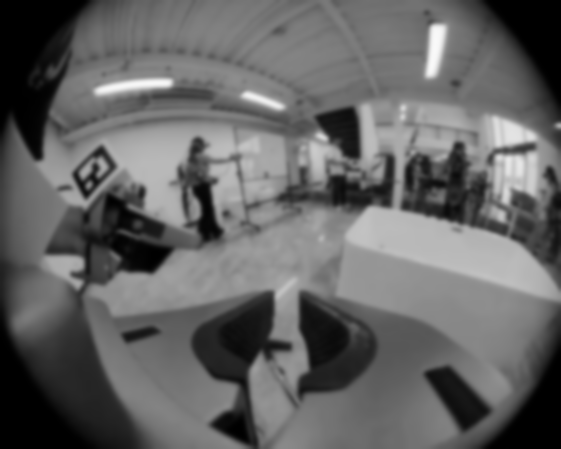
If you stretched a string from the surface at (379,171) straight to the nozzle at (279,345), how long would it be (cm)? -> ~418 centimeters
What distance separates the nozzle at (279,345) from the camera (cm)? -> ~59 centimeters
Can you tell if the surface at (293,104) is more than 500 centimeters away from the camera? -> nope
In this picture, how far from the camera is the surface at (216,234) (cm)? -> ~206 centimeters
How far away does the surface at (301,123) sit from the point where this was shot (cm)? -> ~391 centimeters
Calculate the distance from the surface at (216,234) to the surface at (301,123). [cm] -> ~450 centimeters
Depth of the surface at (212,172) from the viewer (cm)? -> ~299 centimeters
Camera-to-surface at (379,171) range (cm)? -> ~301 centimeters
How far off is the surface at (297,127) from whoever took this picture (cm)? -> ~424 centimeters
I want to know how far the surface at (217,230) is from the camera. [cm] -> ~207 centimeters
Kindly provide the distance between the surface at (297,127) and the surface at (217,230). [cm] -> ~461 centimeters
